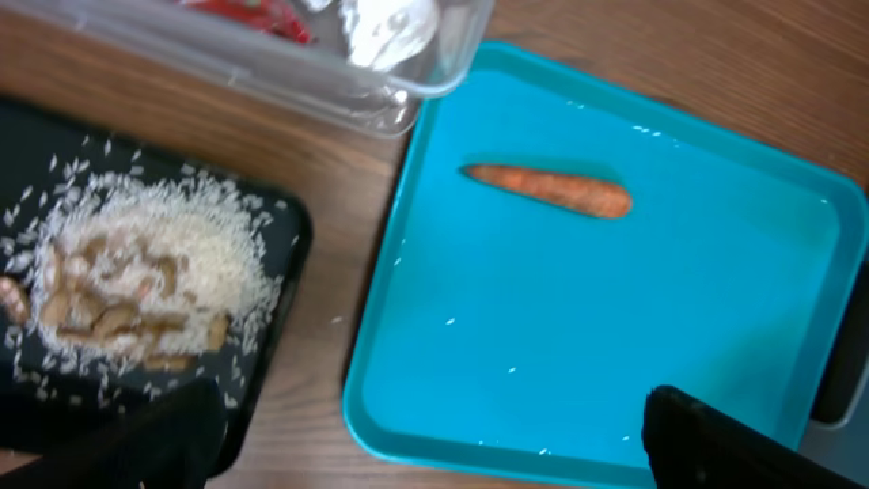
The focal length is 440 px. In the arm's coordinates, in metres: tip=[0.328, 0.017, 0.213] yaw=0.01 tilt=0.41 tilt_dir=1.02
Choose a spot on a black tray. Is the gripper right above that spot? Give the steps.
Black tray: at (41, 135)
Spot straight below the gripper: (362, 259)
Gap right in the picture ≈ -0.184 m
Gap up in the picture ≈ 0.076 m
Picture right, in the arm's axes = (cos(yaw), sin(yaw)) = (cos(0.01), sin(0.01)) = (1.000, 0.010)
Picture up, in the arm's axes = (-sin(yaw), cos(yaw)) = (-0.010, 1.000)
Move = gap right × picture right + gap up × picture up = -0.184 × (1.000, 0.010) + 0.076 × (-0.010, 1.000) = (-0.185, 0.074) m
New position = tip + move = (0.328, 0.017) + (-0.185, 0.074) = (0.143, 0.091) m
Length of the move = √((-0.185)² + 0.074²) = 0.199 m
Lined up (within 0.02 m)? 0.199 ≥ 0.02, so no
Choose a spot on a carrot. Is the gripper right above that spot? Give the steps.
Carrot: at (595, 197)
Spot straight below the gripper: (362, 259)
Gap right in the picture ≈ 0.159 m
Gap up in the picture ≈ 0.044 m
Picture right, in the arm's axes = (cos(yaw), sin(yaw)) = (cos(0.01), sin(0.01)) = (1.000, 0.010)
Picture up, in the arm's axes = (-sin(yaw), cos(yaw)) = (-0.010, 1.000)
Move = gap right × picture right + gap up × picture up = 0.159 × (1.000, 0.010) + 0.044 × (-0.010, 1.000) = (0.159, 0.046) m
New position = tip + move = (0.328, 0.017) + (0.159, 0.046) = (0.487, 0.063) m
Length of the move = √(0.159² + 0.046²) = 0.166 m
Lined up (within 0.02 m)? 0.166 ≥ 0.02, so no
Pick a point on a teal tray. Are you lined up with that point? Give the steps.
Teal tray: at (547, 310)
Spot straight below the gripper: (362, 259)
Gap right in the picture ≈ 0.141 m
Gap up in the picture ≈ -0.042 m
Picture right, in the arm's axes = (cos(yaw), sin(yaw)) = (cos(0.01), sin(0.01)) = (1.000, 0.010)
Picture up, in the arm's axes = (-sin(yaw), cos(yaw)) = (-0.010, 1.000)
Move = gap right × picture right + gap up × picture up = 0.141 × (1.000, 0.010) + (-0.042) × (-0.010, 1.000) = (0.141, -0.041) m
New position = tip + move = (0.328, 0.017) + (0.141, -0.041) = (0.469, -0.024) m
Length of the move = √(0.141² + (-0.041)²) = 0.147 m
Lined up (within 0.02 m)? 0.147 ≥ 0.02, so no
